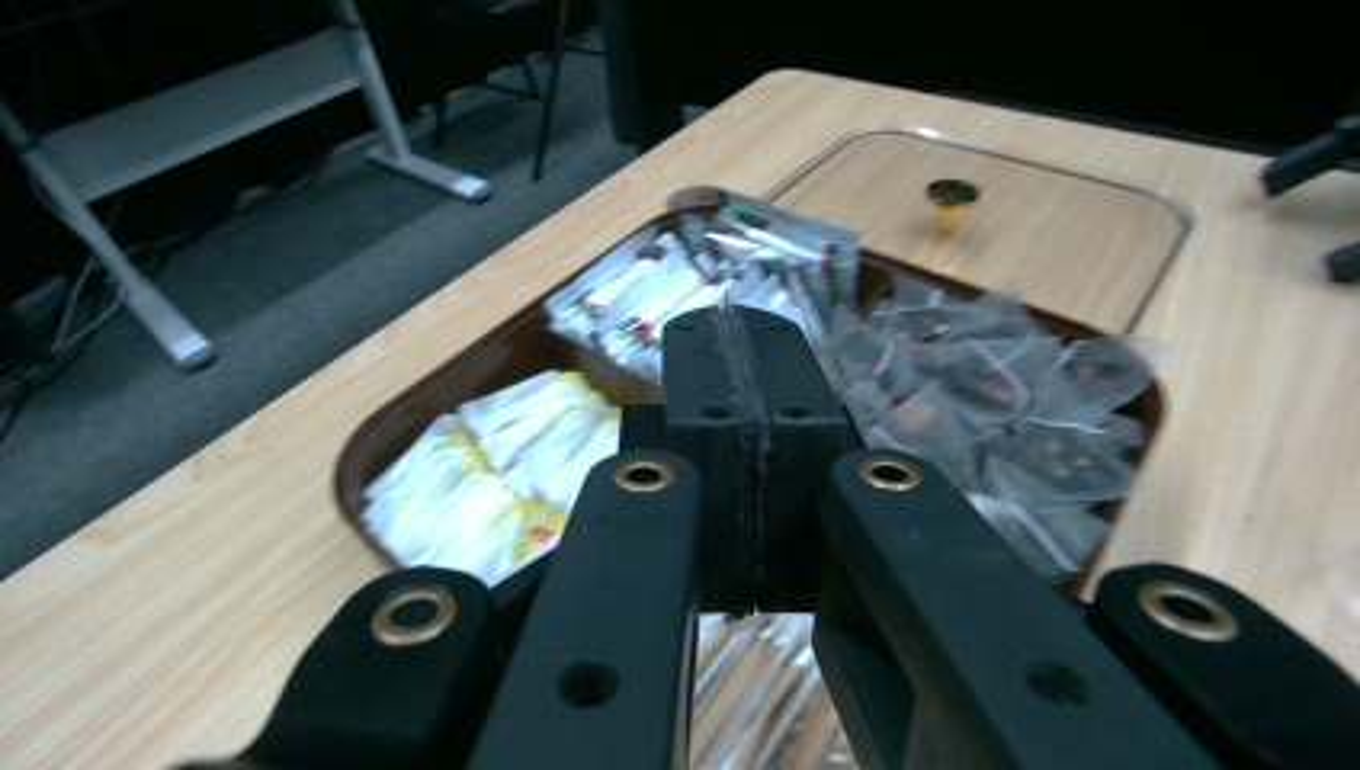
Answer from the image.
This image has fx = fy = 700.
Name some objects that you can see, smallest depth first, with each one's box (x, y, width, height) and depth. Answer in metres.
- clear plastic packet: [969, 494, 141, 90]; 0.226 m
- clear plastic packet: [988, 420, 147, 84]; 0.251 m
- clear plastic packet: [863, 382, 119, 106]; 0.257 m
- clear plastic packet: [930, 337, 135, 93]; 0.270 m
- clear plastic packet: [1033, 337, 125, 87]; 0.276 m
- clear plastic packet: [937, 292, 112, 51]; 0.291 m
- clear plastic packet: [821, 308, 74, 80]; 0.299 m
- clear plastic packet: [869, 302, 106, 44]; 0.311 m
- brown plastic tray: [334, 189, 830, 376]; 0.339 m
- small gold cup: [927, 180, 55, 54]; 0.429 m

